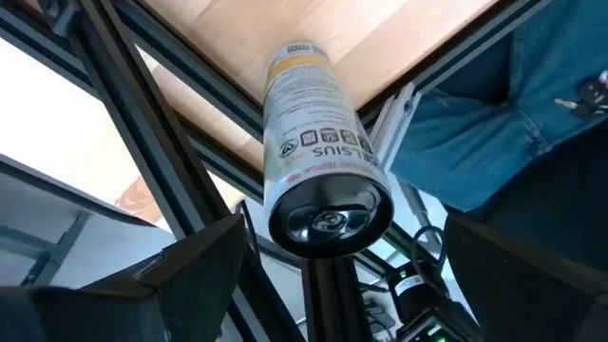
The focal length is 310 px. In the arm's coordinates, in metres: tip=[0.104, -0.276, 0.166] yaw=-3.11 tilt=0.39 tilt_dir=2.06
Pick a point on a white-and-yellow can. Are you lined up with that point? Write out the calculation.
White-and-yellow can: pixel (318, 142)
Spot straight below the gripper: (323, 191)
Offset right in the image ≈ 0.002 m
Offset up in the image ≈ 0.009 m
Image right, in the arm's axes = (cos(yaw), sin(yaw)) = (cos(-3.11), sin(-3.11)) = (-1.000, -0.032)
Image up, in the arm's axes = (-sin(yaw), cos(yaw)) = (0.032, -1.000)
Move = offset right × image right + offset up × image up = 0.002 × (-1.000, -0.032) + 0.009 × (0.032, -1.000) = (-0.002, -0.009) m
Goal = tip + move = (0.104, -0.276) + (-0.002, -0.009) = (0.102, -0.285) m
Length of the move = √((-0.002)² + (-0.009)²) = 0.009 m
Lined up (within 0.02 m)? 0.009 < 0.02, so yes
